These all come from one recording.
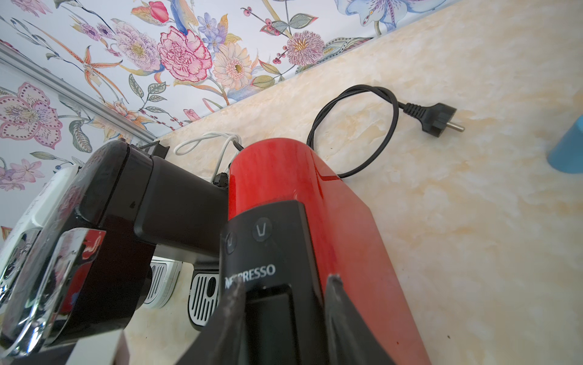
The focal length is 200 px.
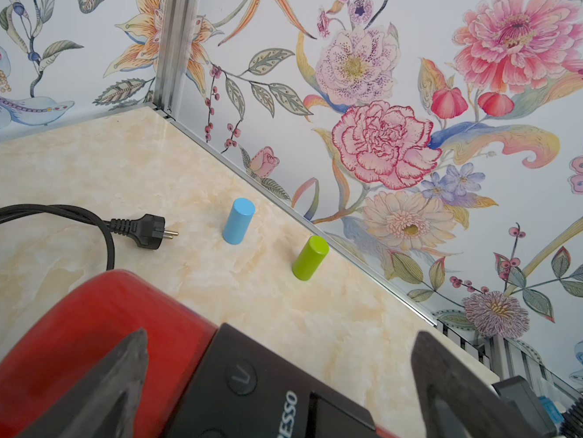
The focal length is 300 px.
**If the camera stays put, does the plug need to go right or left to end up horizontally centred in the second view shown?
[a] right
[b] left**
[a] right

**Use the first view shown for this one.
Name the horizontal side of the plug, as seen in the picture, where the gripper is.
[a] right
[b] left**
[b] left

